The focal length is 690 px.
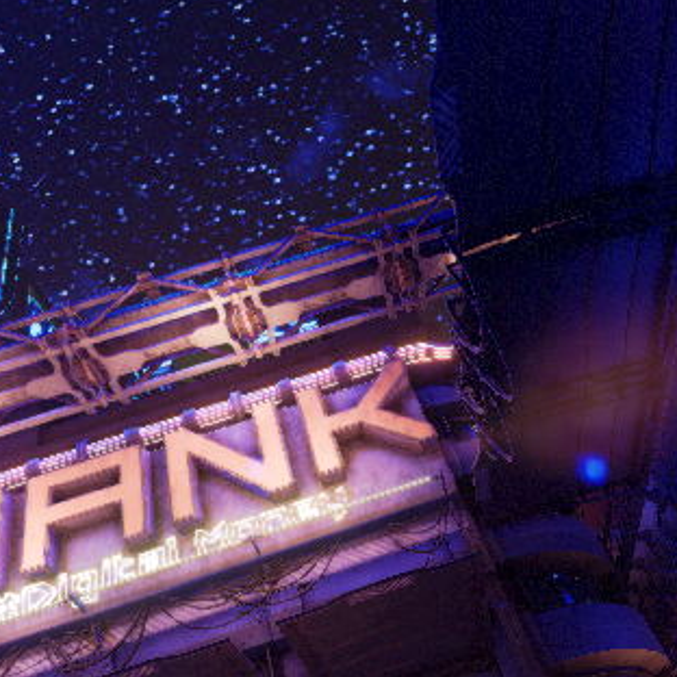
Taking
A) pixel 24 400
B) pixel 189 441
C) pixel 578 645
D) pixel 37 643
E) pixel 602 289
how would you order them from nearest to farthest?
1. pixel 602 289
2. pixel 578 645
3. pixel 37 643
4. pixel 189 441
5. pixel 24 400

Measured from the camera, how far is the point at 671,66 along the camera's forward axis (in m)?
11.0

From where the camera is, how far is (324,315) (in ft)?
95.9

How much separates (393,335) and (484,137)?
16.0 m

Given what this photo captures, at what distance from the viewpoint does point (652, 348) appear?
47.5 ft

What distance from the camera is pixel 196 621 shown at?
1754 cm

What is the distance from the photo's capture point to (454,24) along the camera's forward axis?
10031mm

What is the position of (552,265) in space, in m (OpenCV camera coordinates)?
(3.94, -1.25, 12.82)

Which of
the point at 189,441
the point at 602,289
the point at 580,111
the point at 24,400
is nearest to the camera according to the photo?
the point at 580,111

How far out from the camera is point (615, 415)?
1576cm

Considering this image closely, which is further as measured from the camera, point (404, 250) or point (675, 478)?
point (404, 250)

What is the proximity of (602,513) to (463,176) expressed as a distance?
48.6m

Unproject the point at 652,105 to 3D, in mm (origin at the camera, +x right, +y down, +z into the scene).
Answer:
(4940, -3540, 11301)

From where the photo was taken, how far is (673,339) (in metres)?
14.0

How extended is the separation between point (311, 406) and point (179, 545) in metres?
5.33

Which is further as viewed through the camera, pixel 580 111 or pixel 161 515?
pixel 161 515

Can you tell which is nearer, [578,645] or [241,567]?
[578,645]

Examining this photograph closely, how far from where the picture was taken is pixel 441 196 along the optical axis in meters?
22.5

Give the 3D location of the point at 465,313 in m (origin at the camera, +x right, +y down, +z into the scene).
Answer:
(2.38, -0.38, 12.92)

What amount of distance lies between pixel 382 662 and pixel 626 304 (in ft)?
30.0

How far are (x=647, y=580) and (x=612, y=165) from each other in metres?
14.1

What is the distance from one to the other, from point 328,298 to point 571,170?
11.3 metres

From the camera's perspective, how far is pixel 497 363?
1392cm
